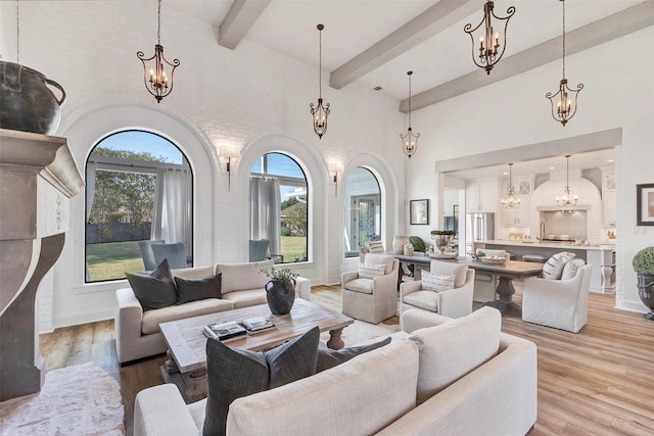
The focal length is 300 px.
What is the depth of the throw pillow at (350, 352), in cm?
133.5
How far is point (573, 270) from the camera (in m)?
3.793
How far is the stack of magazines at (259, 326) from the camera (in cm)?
253.7
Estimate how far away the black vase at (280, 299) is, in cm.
288.3
